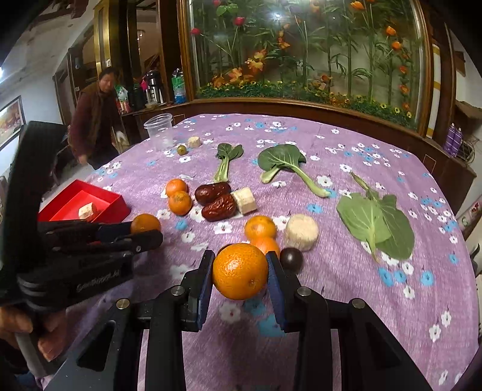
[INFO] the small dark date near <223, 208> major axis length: 4 cm.
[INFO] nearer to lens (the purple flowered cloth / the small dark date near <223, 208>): The purple flowered cloth.
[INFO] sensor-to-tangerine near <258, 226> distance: 19 cm.
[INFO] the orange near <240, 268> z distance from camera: 10 cm.
